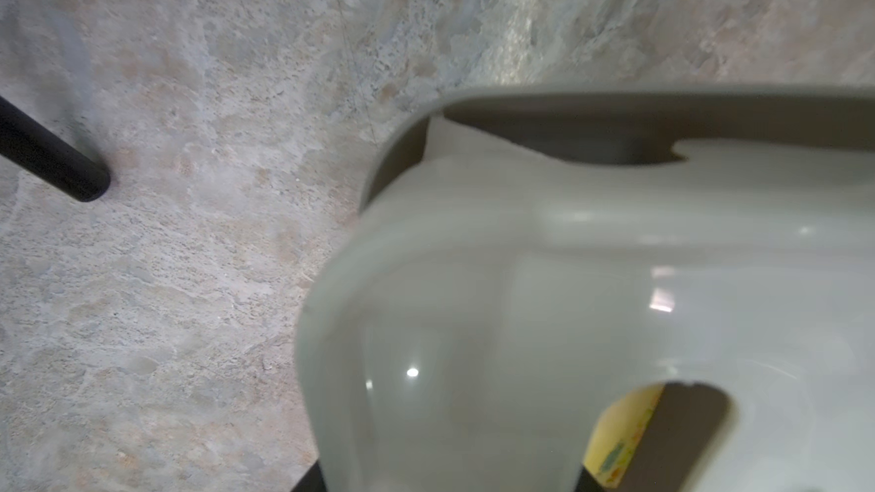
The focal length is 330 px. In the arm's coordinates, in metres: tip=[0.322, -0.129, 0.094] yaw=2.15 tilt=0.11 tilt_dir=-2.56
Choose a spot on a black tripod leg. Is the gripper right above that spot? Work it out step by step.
Black tripod leg: pixel (62, 169)
Spot straight below the gripper: (446, 323)
Offset right in the picture ≈ -0.148 m
Offset up in the picture ≈ 0.074 m
Picture right, in the arm's axes = (cos(yaw), sin(yaw)) = (cos(2.15), sin(2.15)) = (-0.547, 0.837)
Picture up, in the arm's axes = (-sin(yaw), cos(yaw)) = (-0.837, -0.547)
Move = offset right * picture right + offset up * picture up = -0.148 * (-0.547, 0.837) + 0.074 * (-0.837, -0.547) = (0.019, -0.164) m
Target = tip + move = (0.322, -0.129) + (0.019, -0.164) = (0.341, -0.293) m
Length of the move = sqrt(0.019^2 + (-0.164)^2) = 0.165 m
Lined up (within 0.02 m)? 0.165 >= 0.02, so no
